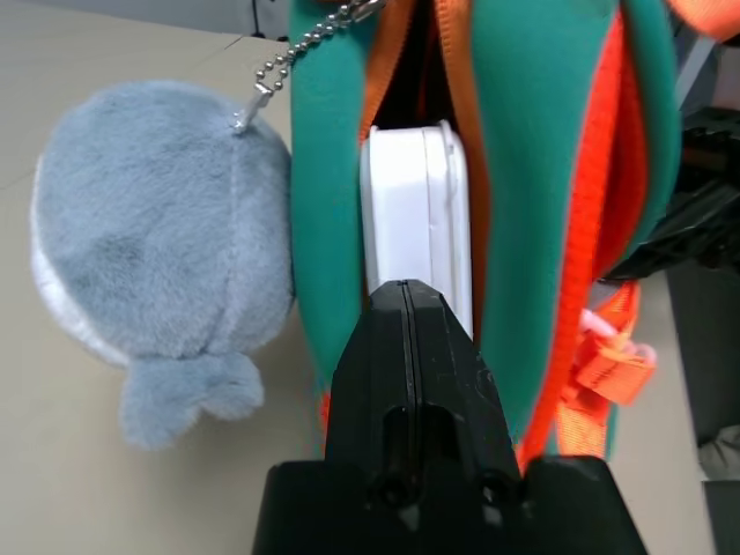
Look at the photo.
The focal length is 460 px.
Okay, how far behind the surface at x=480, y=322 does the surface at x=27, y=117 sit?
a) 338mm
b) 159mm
a

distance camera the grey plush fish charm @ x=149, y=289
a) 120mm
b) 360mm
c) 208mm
a

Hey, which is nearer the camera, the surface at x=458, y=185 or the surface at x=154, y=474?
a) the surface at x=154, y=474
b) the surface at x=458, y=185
b

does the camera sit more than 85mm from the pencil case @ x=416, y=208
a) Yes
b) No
a

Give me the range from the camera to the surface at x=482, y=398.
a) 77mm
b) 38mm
a

